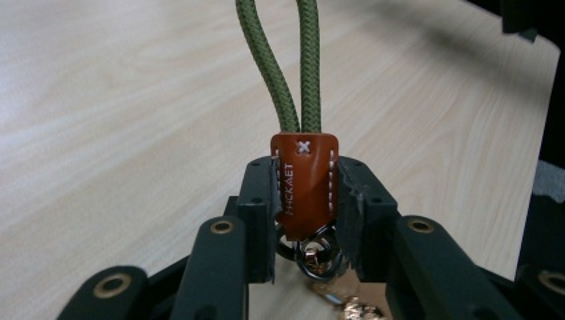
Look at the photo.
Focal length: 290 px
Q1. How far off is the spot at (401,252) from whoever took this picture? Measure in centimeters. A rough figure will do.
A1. 7 centimeters

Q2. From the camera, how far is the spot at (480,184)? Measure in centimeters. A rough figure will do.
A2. 19 centimeters

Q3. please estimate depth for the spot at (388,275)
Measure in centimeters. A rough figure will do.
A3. 8 centimeters

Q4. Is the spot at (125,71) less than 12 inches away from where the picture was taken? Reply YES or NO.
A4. YES

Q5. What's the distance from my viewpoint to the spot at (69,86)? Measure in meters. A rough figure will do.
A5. 0.17 meters

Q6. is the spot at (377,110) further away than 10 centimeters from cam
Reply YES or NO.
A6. YES

